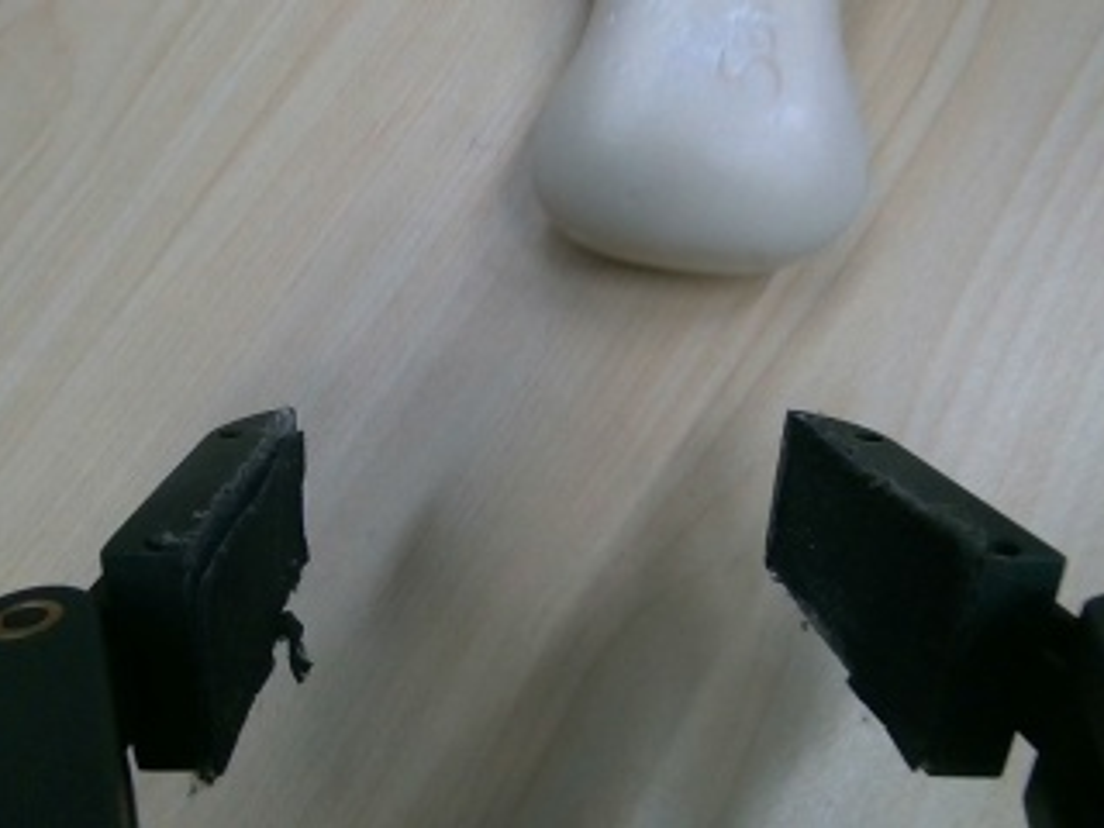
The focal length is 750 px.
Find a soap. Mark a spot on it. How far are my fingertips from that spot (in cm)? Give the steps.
Where the fingertips would meet: pixel (540, 457), depth ≈ 11.2 cm
Soap: pixel (702, 139), depth ≈ 10.6 cm
Forward = object depth - fingertip depth = 10.6 - 11.2 = -0.6 cm
Right of the fingertips ≈ 2.2 cm
Down from the fingertips ≈ -4.5 cm
Distance = √(forward² + right² + down²) = √((-0.6)² + 2.2² + (-4.5)²) = 5.0 cm
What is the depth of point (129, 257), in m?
0.15
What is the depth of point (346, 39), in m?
0.15
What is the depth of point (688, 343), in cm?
12.9
